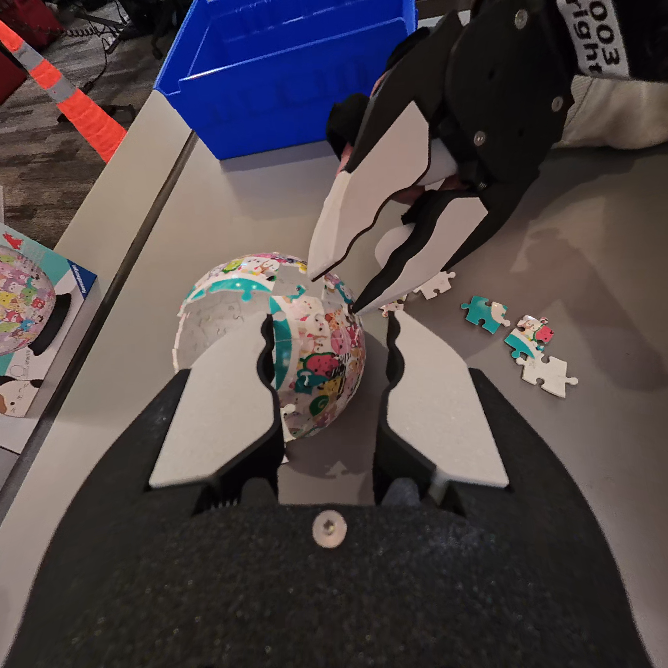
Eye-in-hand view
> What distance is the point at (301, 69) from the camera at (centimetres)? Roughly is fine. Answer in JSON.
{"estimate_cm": 29}
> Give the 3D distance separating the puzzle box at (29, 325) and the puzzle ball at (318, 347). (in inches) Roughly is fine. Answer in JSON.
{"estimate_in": 15}
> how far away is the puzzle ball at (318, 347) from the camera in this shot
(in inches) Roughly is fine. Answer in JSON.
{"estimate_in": 6}
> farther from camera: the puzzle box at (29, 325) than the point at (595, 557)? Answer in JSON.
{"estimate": true}
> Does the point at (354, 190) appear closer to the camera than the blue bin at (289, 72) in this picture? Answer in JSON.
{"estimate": true}
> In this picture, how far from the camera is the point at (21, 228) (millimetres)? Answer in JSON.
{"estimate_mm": 1772}
